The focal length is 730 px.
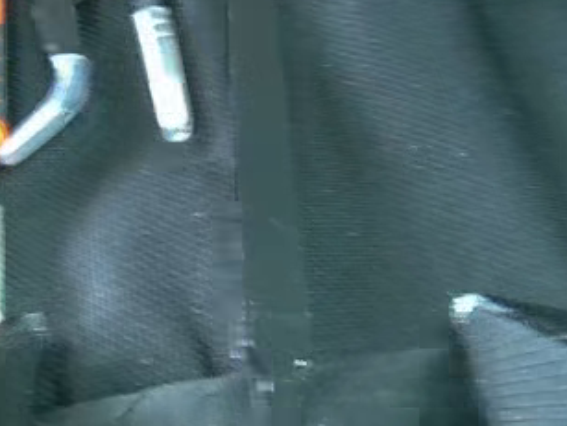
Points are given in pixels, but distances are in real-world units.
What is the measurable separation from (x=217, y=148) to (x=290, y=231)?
0.02 metres

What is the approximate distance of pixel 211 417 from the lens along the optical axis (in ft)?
0.29

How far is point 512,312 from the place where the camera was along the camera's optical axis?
0.275ft

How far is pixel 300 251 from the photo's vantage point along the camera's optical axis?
0.10 metres

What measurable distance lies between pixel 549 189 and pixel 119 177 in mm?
66

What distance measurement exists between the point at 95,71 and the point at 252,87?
26 mm

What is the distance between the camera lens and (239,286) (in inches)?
3.92

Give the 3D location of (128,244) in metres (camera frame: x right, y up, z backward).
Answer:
(-0.022, -0.004, -0.100)

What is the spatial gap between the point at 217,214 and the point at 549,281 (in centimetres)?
4.9

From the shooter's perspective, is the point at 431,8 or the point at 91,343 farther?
the point at 431,8

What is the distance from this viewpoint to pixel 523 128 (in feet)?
0.40

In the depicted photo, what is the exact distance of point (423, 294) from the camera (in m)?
0.11

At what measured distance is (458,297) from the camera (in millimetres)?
107

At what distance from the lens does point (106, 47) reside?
12.2cm

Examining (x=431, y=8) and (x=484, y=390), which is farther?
(x=431, y=8)

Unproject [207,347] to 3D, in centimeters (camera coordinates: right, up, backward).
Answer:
(-1.0, -1.8, -9.5)

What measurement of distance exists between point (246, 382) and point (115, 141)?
0.04m

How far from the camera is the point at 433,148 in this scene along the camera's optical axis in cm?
11.8

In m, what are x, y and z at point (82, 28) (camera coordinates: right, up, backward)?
(-0.035, 0.032, -0.123)

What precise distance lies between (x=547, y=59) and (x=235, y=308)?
7.3 cm
